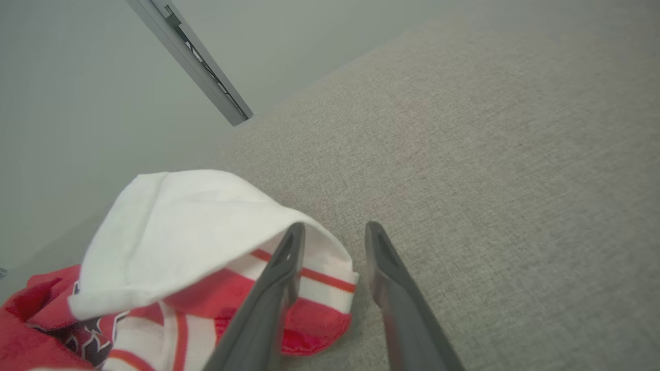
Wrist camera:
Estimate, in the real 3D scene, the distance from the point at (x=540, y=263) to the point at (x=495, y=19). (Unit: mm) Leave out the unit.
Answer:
247
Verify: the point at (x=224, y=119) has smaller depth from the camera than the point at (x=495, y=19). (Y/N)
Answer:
N
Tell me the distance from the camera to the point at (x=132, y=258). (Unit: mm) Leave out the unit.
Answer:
113
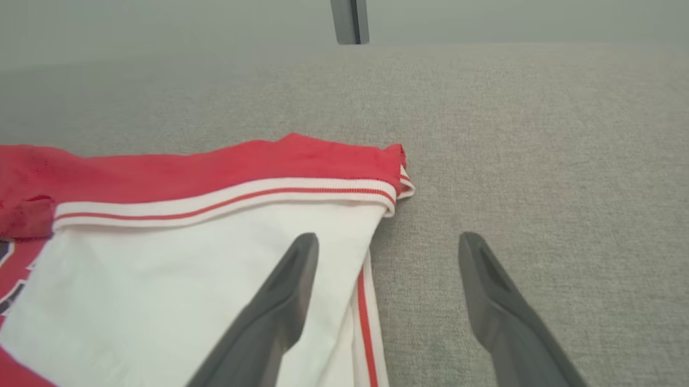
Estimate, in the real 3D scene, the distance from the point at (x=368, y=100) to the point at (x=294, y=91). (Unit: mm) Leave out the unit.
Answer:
66
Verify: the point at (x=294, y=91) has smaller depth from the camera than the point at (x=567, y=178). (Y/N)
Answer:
N
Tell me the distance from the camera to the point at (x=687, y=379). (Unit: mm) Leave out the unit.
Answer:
114
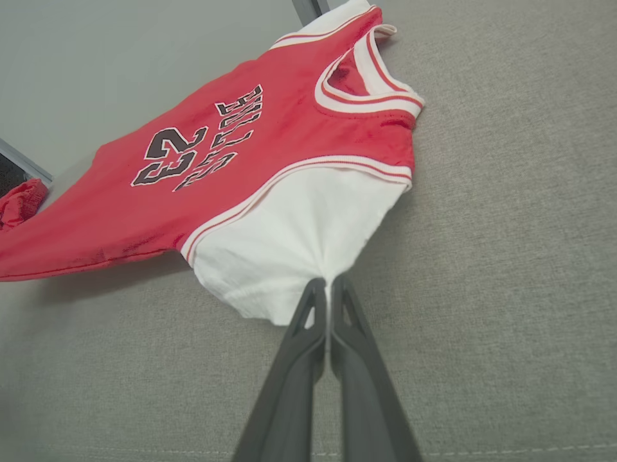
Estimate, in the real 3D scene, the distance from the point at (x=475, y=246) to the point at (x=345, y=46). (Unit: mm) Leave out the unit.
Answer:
243
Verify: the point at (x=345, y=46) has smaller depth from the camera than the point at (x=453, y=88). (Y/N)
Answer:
N
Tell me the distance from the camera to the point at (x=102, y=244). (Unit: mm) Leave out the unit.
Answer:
250
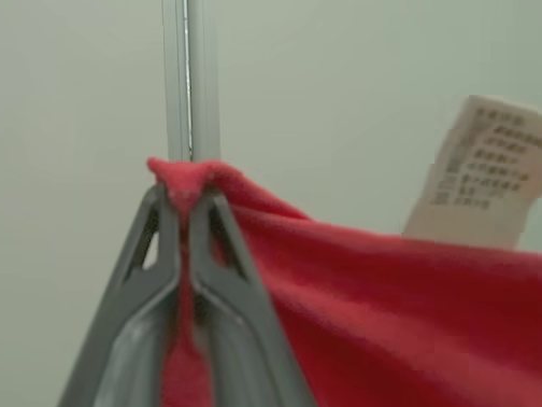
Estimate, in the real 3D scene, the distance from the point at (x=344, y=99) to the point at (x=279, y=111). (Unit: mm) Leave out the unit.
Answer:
106
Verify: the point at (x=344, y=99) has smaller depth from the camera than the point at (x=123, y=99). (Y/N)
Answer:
N
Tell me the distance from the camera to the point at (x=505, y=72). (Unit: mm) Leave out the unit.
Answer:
901
